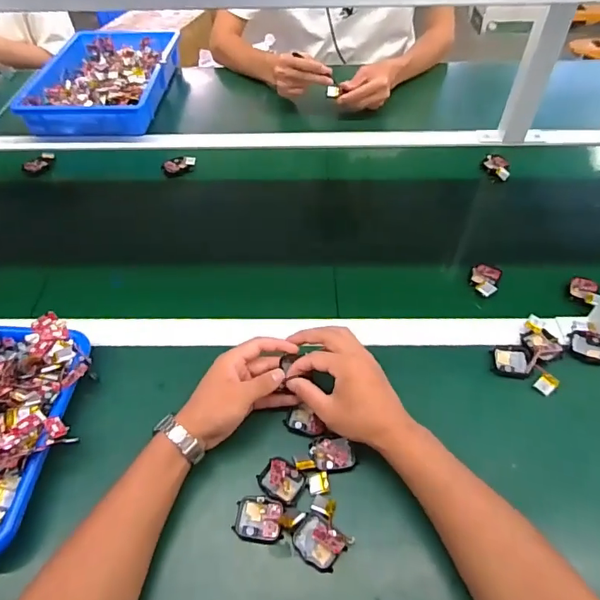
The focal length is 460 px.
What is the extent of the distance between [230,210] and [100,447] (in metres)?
0.469

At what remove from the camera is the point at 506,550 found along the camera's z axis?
0.359m

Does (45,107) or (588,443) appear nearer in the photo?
(588,443)

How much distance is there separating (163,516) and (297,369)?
186mm

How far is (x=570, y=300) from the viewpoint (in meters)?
0.601

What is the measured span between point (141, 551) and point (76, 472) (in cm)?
13.6

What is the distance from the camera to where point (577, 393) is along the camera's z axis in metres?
0.503

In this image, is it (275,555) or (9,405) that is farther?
(9,405)

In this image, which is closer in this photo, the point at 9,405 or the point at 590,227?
the point at 9,405

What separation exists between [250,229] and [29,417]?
492 millimetres

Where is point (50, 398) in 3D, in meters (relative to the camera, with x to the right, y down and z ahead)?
(-0.267, 0.105, 0.493)

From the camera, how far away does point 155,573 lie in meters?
0.411

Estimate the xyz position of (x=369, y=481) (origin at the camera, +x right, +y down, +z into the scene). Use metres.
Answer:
(0.070, 0.182, 0.461)

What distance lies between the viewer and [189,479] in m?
0.458

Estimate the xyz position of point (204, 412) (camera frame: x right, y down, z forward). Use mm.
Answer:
(-93, 109, 447)

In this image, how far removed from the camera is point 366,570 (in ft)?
1.376

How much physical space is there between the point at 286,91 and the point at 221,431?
26.42 inches

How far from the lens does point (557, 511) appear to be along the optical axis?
0.482 meters

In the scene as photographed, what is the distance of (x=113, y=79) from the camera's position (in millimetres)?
929

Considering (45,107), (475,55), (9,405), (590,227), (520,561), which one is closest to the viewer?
(520,561)

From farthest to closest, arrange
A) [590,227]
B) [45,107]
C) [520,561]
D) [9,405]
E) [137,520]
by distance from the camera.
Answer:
[45,107], [590,227], [9,405], [137,520], [520,561]

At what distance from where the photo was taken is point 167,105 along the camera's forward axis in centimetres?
97.0

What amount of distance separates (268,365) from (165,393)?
14.1 centimetres
